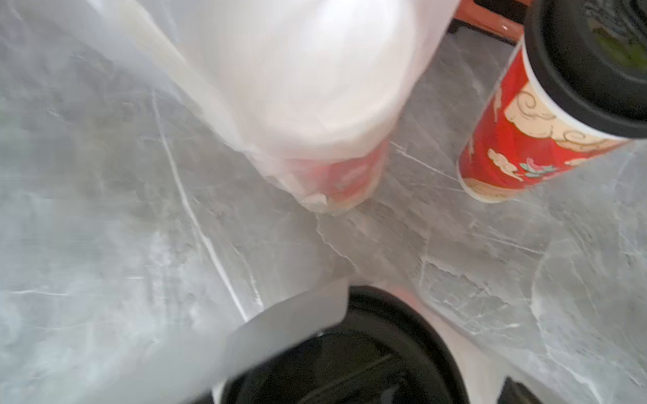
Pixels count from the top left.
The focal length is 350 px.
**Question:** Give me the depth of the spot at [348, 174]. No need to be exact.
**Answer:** Approximately 22 cm

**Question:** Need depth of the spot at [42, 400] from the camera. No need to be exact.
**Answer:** Approximately 29 cm

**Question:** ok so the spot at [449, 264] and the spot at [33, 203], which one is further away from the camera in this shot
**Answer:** The spot at [33, 203]

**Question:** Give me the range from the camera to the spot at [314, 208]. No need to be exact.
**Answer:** Approximately 29 cm

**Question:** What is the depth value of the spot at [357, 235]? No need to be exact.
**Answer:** Approximately 30 cm

